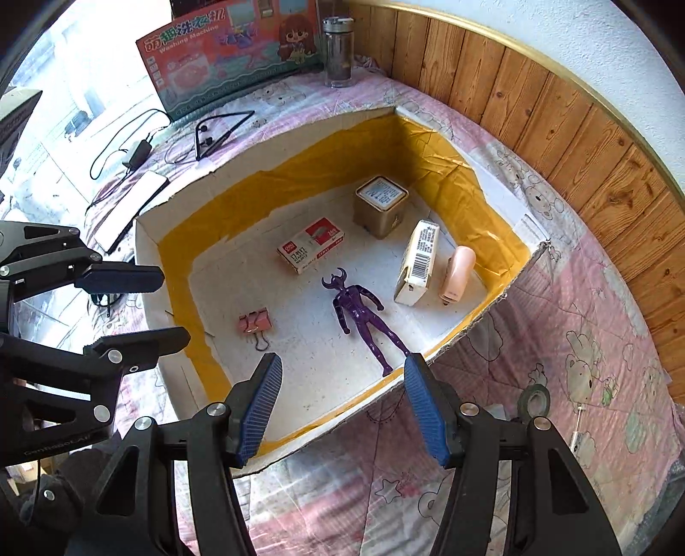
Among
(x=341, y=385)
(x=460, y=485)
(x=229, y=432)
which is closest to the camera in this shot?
(x=460, y=485)

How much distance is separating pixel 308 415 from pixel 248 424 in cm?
15.7

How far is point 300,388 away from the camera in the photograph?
8.71 inches

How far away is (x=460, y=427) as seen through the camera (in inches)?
2.69

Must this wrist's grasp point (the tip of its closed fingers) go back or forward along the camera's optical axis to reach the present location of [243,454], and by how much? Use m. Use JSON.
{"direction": "back", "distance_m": 0.068}

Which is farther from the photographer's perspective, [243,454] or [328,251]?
[328,251]

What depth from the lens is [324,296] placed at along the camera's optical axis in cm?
25.1

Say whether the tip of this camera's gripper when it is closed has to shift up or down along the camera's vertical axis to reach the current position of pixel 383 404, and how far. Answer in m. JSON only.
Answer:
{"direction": "down", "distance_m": 0.072}

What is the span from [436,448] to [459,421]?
0.44 inches

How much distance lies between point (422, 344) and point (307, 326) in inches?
4.22

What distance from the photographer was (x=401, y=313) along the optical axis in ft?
0.784

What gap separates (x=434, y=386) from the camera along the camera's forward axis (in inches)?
3.43

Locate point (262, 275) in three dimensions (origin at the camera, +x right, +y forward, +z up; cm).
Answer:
(-8.3, 26.3, 1.0)

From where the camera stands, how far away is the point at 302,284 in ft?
0.843

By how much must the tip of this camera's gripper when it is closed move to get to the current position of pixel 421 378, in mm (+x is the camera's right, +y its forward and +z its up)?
(29, -36, 1)

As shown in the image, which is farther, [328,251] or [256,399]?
[328,251]

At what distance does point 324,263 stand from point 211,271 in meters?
0.127

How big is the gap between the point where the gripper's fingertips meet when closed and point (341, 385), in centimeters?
10.5

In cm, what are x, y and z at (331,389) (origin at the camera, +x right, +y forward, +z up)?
(-1.1, 22.0, -9.1)

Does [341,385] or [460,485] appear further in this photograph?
[341,385]

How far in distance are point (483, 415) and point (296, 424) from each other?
184 millimetres

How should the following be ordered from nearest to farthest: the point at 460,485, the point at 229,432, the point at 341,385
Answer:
the point at 460,485
the point at 229,432
the point at 341,385

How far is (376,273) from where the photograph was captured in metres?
0.256

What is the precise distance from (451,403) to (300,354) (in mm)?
173

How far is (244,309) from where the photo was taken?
250mm

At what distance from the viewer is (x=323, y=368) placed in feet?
0.744

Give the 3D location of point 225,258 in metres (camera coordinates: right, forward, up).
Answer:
(-0.131, 0.272, 0.030)
